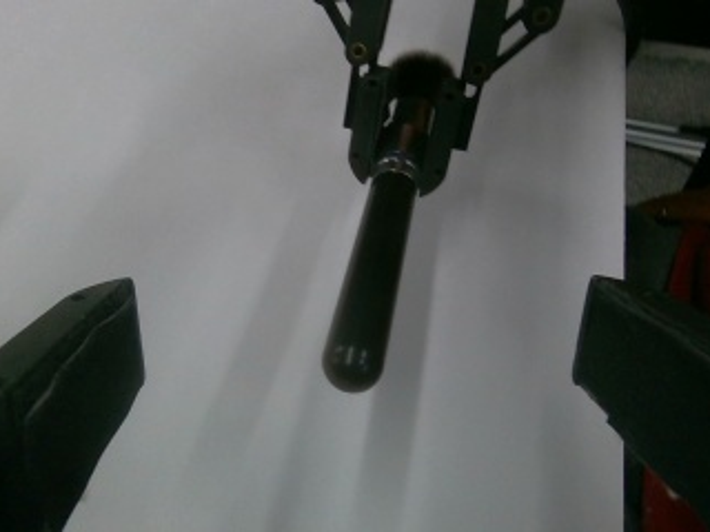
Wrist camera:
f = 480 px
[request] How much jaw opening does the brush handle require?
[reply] around 0.6 inches
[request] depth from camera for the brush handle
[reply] around 4.8 inches
